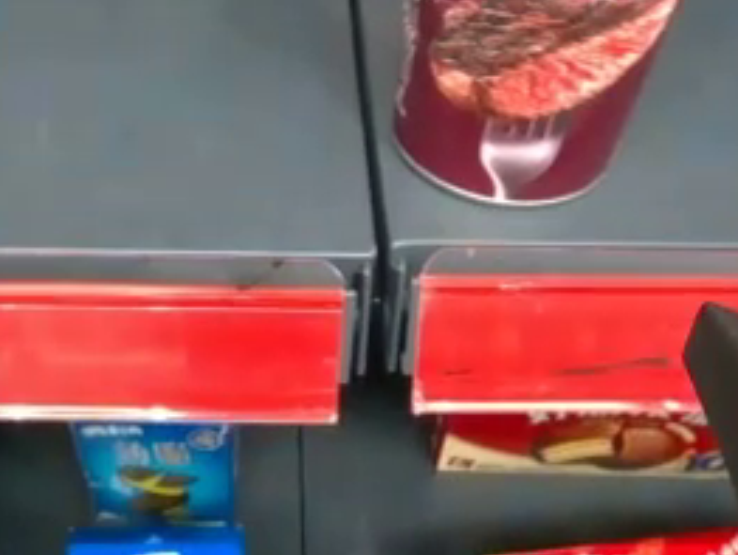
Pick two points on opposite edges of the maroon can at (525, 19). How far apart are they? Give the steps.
True span: about 5.9 cm
Endpoints: (409, 9), (662, 31)
Span in the image = sqrt((662 - 409)^2 + (31 - 9)^2) = 254 px
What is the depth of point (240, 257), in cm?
24.2
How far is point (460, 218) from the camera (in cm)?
24.9
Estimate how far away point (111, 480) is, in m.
0.553
